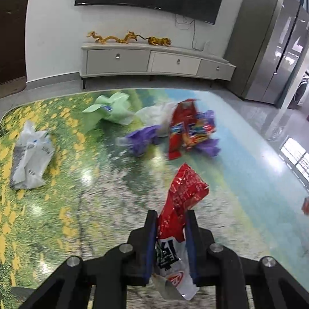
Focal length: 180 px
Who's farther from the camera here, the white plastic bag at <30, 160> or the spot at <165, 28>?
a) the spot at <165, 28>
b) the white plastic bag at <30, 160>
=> a)
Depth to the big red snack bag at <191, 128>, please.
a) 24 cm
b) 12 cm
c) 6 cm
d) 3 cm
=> a)
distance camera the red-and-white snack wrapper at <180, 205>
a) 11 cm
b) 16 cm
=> a)
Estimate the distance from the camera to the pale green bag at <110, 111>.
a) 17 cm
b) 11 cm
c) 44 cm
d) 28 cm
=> d)
